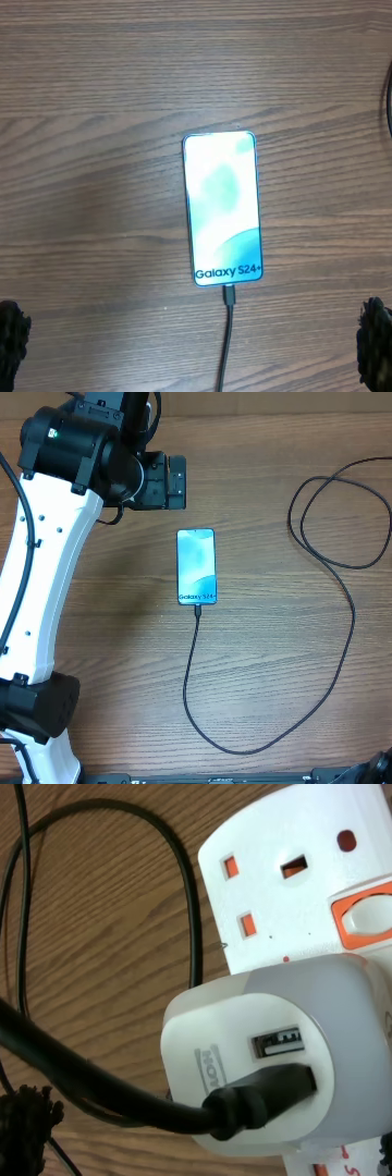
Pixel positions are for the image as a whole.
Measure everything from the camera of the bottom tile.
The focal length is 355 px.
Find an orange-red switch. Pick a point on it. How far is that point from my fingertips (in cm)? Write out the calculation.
Where the fingertips would meet: at (222, 1108), depth ≈ 9.5 cm
Orange-red switch: at (378, 914), depth ≈ 10.1 cm
Forward = object depth − fingertip depth = 10.1 − 9.5 = 0.6 cm
Right of the fingertips ≈ 4.5 cm
Down from the fingertips ≈ -5.3 cm
Total distance = √(forward² + right² + down²) = √(0.6² + 4.5² + (-5.3)²) = 7.0 cm
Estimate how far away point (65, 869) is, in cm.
22.9
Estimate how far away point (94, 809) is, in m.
0.209
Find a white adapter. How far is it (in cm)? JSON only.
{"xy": [335, 1012], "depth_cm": 7.7}
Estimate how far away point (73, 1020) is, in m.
0.236
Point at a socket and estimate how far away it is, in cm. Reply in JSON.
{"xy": [315, 849], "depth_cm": 10.8}
